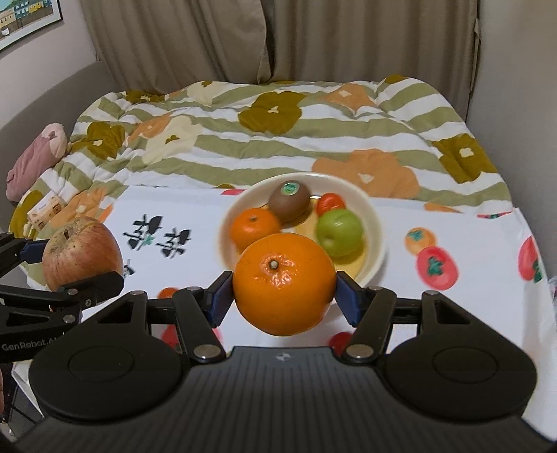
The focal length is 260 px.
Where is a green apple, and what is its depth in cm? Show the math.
Position in the image: (339, 231)
Edges: (332, 210), (347, 255)
Size in pixels = sqrt((347 - 332)**2 + (255 - 210)**2) = 47 px
Real size ~ 5.0 cm
Distance = focal length * real size / size in pixels = 260 * 5.0 / 47 = 27.7 cm
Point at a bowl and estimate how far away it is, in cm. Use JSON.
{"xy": [256, 197], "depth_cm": 34.7}
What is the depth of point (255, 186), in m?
0.347
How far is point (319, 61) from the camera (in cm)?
109.2
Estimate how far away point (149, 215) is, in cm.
38.1
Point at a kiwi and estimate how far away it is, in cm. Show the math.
Position in the image: (289, 200)
Edges: (277, 186), (302, 213)
Size in pixels = sqrt((302 - 277)**2 + (213 - 186)**2) = 37 px
Real size ~ 4.6 cm
Distance = focal length * real size / size in pixels = 260 * 4.6 / 37 = 32.3 cm
